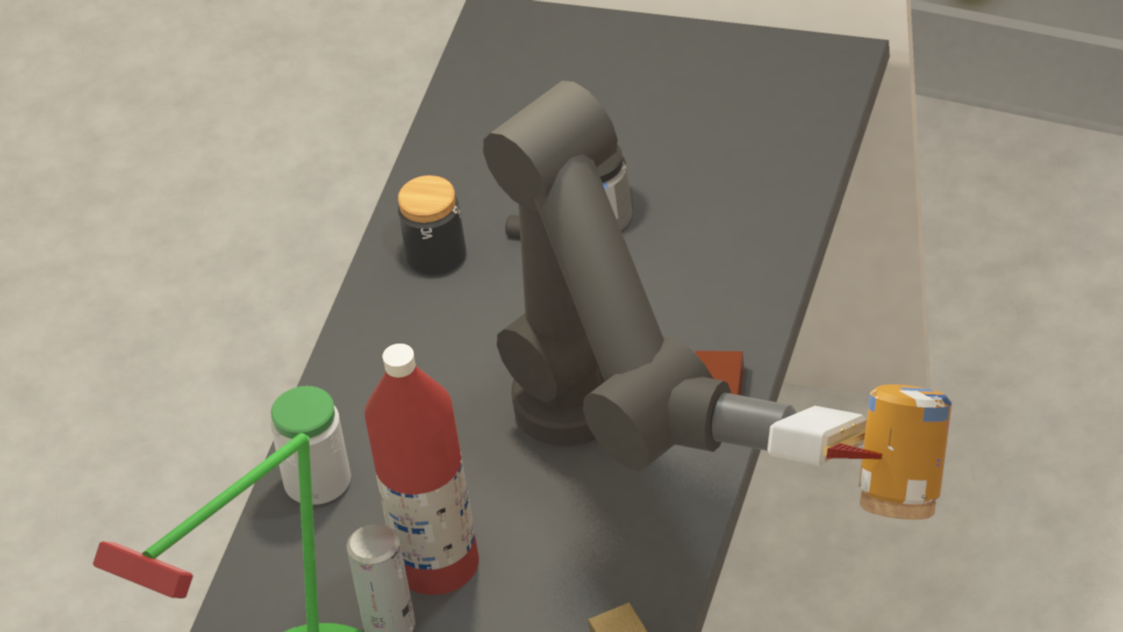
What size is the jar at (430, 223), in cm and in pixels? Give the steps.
Real size ≈ 11.1 cm
Endpoints: (422, 176), (440, 274)
Size in pixels = √((440 - 422)² + (274 - 176)²) = 100 px
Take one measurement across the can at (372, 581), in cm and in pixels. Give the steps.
Real size ≈ 5.2 cm
Endpoints: (354, 585), (405, 575)
Size in pixels = √((405 - 354)² + (585 - 575)²) = 52 px
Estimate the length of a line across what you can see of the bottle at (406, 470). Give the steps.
Real size ≈ 8.7 cm
Endpoints: (376, 476), (461, 461)
Size in pixels = √((461 - 376)² + (476 - 461)²) = 86 px
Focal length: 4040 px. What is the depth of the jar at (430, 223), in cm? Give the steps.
Depth = focal length · real size / size in pixels = 4040 · 11.1 / 100 = 448.4 cm
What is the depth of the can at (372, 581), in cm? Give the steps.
Depth = focal length · real size / size in pixels = 4040 · 5.2 / 52 = 404.0 cm
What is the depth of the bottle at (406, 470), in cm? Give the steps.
Depth = focal length · real size / size in pixels = 4040 · 8.7 / 86 = 408.7 cm
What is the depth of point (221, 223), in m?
5.545
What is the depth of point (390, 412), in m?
3.980
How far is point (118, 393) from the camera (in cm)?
533.7
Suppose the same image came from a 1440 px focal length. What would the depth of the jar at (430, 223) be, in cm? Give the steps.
Depth = focal length · real size / size in pixels = 1440 · 11.1 / 100 = 159.8 cm
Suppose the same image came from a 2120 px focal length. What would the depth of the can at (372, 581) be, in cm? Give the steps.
Depth = focal length · real size / size in pixels = 2120 · 5.2 / 52 = 212.0 cm
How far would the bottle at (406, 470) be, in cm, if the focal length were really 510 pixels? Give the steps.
Depth = focal length · real size / size in pixels = 510 · 8.7 / 86 = 51.6 cm
